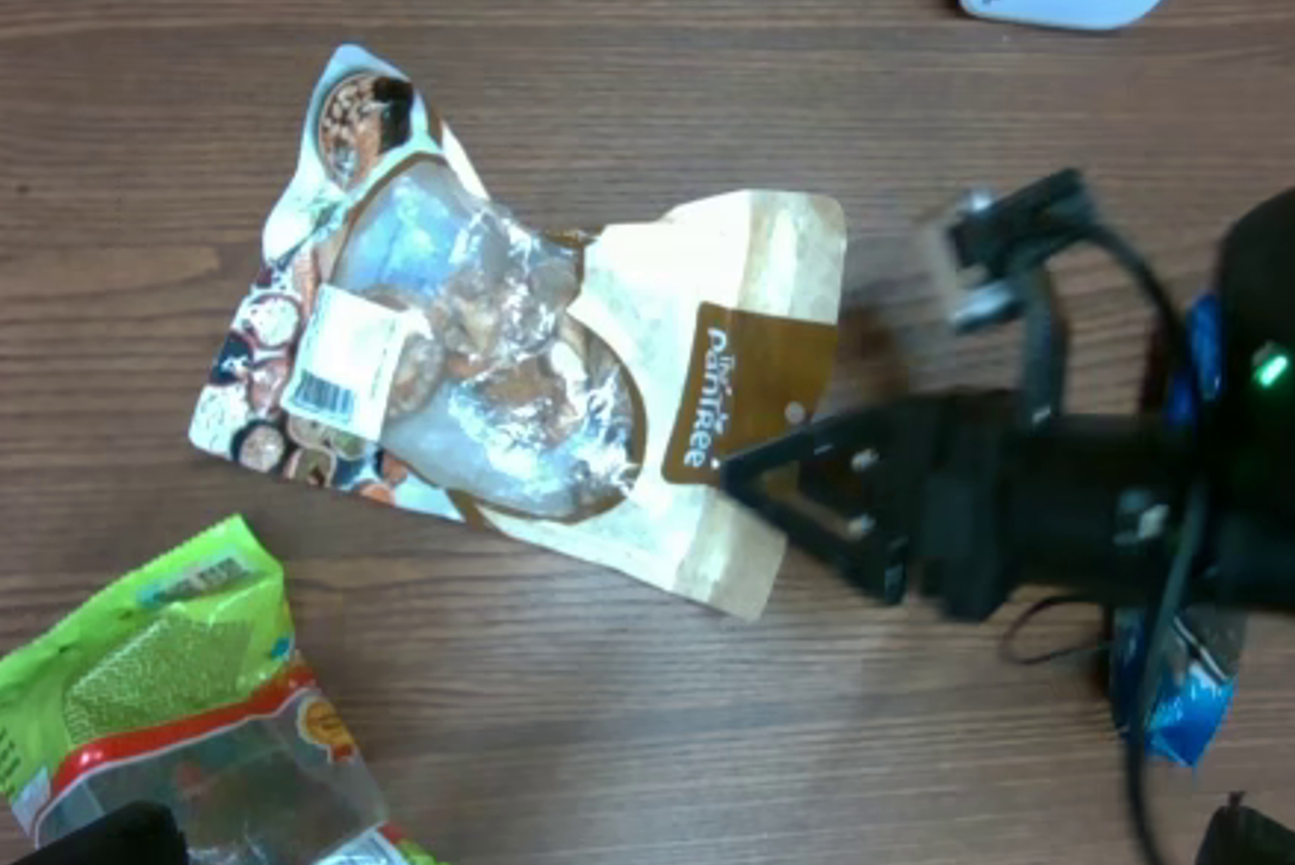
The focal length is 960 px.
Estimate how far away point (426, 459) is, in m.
0.356
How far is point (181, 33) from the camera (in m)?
0.370
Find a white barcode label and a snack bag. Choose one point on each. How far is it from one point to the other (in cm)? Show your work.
White barcode label: pixel (361, 329), depth ~ 33.9 cm
Snack bag: pixel (157, 707), depth ~ 31.0 cm
Offset in the image plane ~ 14.0 cm
Depth offset = 33.9 - 31.0 = 2.9 cm
Straight-line distance = sqrt(offset in the image plane**2 + depth offset**2) = sqrt(14.0**2 + 2.9**2) = 14.3 cm
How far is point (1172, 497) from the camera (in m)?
0.266
